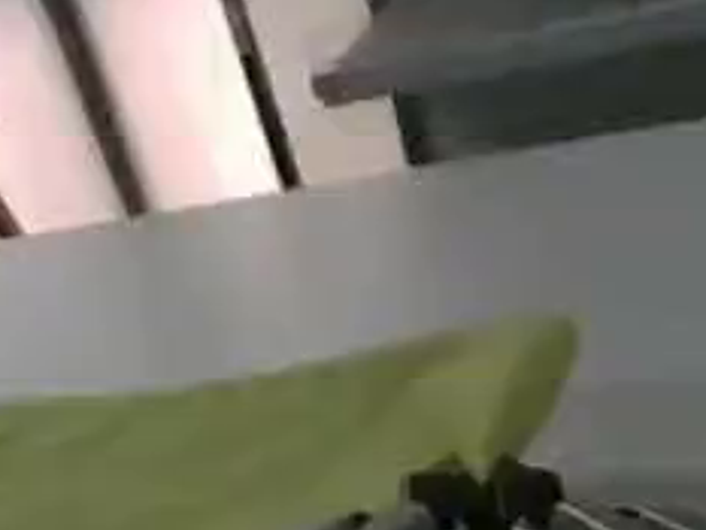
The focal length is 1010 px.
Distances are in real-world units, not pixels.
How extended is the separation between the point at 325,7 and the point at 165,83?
1.239 feet

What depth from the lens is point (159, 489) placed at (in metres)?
0.299

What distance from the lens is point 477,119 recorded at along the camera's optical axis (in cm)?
146.1

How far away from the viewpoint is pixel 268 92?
1067mm

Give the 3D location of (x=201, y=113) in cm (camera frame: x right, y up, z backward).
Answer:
(-27.5, 28.0, -190.5)

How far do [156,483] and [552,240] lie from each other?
20.8cm

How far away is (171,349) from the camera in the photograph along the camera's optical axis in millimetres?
446

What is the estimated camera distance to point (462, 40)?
1.101 metres

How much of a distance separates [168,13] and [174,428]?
1616 millimetres

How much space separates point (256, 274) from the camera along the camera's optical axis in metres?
0.496

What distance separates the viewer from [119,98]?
6.404ft

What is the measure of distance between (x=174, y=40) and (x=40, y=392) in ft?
4.899

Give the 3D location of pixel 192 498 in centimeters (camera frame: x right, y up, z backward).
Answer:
(-4.5, -6.7, -29.2)

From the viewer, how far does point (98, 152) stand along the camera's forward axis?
2.014 metres

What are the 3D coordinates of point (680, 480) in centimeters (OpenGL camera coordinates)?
(9.0, -5.9, -26.7)

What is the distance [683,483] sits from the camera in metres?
0.266

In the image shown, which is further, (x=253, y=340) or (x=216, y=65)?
(x=216, y=65)

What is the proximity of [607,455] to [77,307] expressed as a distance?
0.322 metres

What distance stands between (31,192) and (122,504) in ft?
6.375
